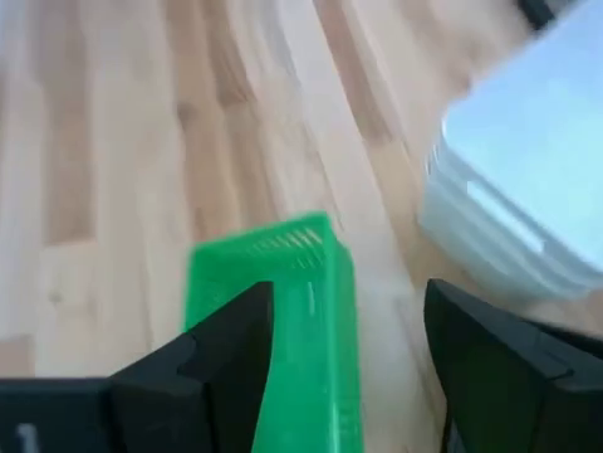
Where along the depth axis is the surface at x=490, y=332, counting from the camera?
About 73 millimeters from the camera.
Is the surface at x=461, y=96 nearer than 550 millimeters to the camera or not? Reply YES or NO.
YES.
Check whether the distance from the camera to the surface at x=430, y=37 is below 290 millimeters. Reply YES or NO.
NO.
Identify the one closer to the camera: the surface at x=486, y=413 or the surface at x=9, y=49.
The surface at x=486, y=413, I think.
